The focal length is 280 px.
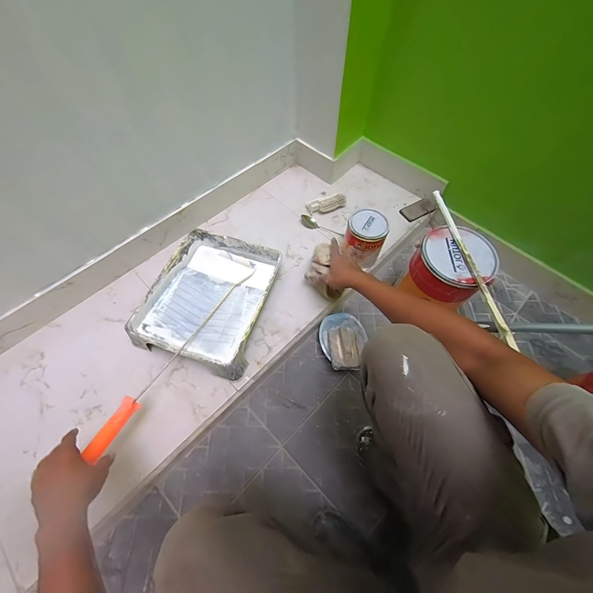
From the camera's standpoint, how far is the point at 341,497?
0.627 meters

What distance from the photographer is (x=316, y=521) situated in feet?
1.879

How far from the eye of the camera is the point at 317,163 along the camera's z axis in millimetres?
980

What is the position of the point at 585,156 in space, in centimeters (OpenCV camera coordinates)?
(56.1, -27.2, 54.6)

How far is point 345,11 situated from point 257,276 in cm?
63.5

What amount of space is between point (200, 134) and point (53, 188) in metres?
0.375

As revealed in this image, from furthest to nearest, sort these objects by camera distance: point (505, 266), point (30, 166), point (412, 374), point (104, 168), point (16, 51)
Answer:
point (505, 266), point (104, 168), point (30, 166), point (16, 51), point (412, 374)

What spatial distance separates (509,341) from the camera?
0.546 metres

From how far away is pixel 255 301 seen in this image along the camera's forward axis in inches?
29.31

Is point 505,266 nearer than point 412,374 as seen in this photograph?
No

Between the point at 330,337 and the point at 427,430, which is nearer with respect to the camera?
the point at 427,430

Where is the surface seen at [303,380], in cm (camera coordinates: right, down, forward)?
(1.8, 22.4, 74.6)

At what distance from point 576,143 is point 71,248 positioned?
1122 millimetres

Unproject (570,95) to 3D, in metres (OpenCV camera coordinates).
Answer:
(0.396, -0.290, 0.406)

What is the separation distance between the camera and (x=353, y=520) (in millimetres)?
604

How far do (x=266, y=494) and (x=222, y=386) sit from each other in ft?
0.861

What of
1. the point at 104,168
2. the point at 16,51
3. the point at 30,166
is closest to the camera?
the point at 16,51

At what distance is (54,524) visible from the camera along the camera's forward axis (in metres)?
0.342

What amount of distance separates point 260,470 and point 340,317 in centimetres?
42.5

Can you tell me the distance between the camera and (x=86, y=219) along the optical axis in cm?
69.6

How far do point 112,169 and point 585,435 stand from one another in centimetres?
92.8

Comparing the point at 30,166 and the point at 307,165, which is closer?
the point at 30,166

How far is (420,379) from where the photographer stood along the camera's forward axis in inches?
13.20
